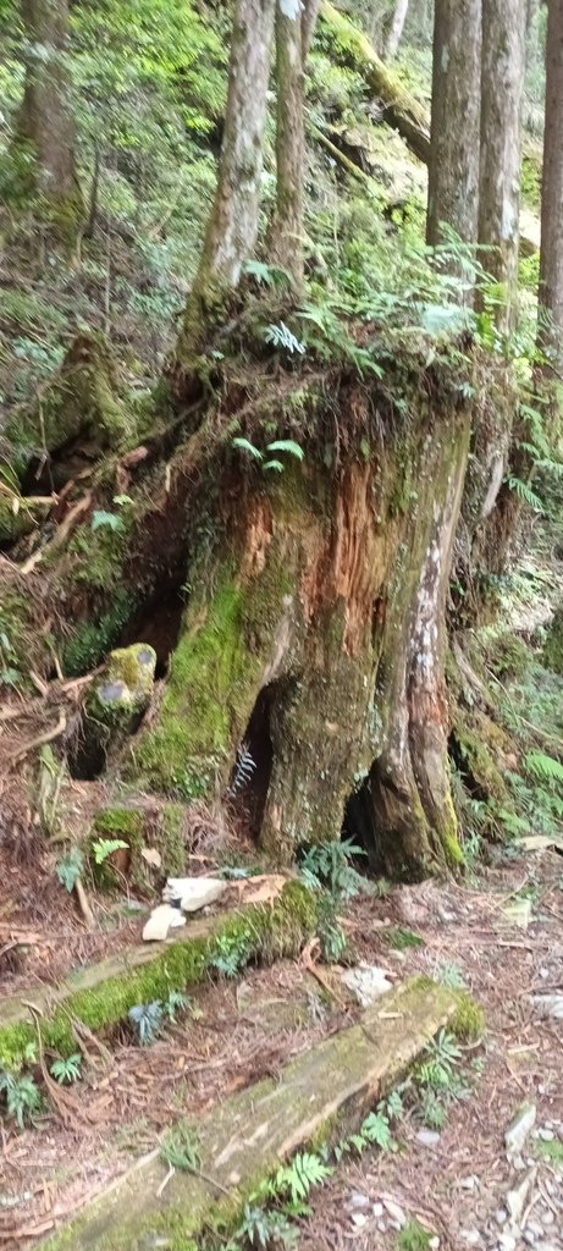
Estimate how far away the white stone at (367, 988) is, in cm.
407.4
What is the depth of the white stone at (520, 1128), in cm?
349.4
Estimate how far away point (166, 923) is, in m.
3.873
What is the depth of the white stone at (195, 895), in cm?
407.0
